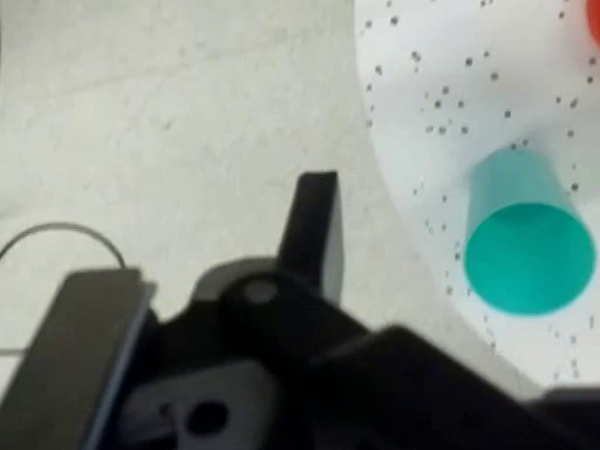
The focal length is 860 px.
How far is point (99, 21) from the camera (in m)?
0.94
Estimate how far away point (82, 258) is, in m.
1.03
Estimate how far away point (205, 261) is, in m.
1.02
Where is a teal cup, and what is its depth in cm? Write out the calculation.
Pixel: (527, 258)
Endpoints: (468, 232), (587, 232)
Apparent span = 587 - 468 = 119 px
Actual span ~ 4.2 cm
Depth = focal length * actual span / apparent span = 860 * 4.2 / 119 = 30.4 cm
